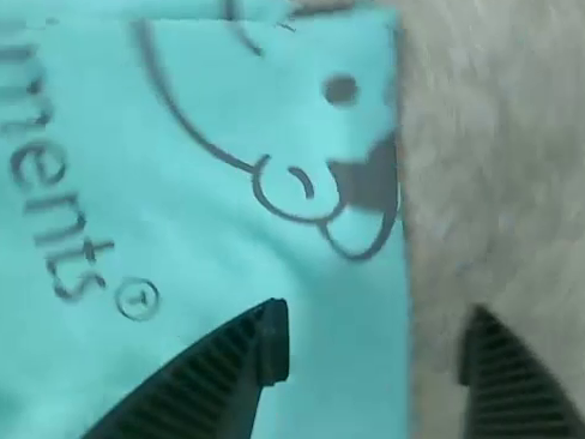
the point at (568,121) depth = 0.191 m.
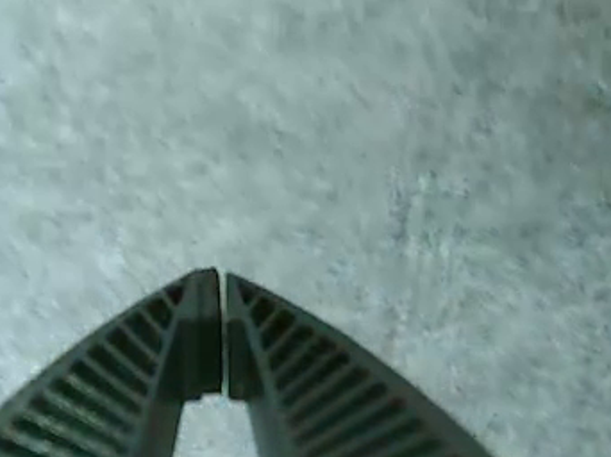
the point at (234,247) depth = 0.308 m.
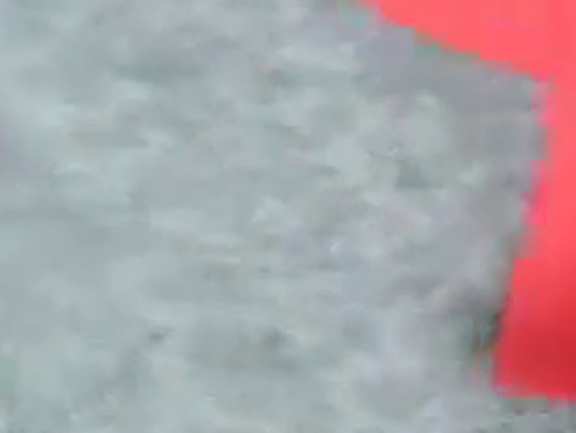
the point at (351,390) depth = 0.161 m.
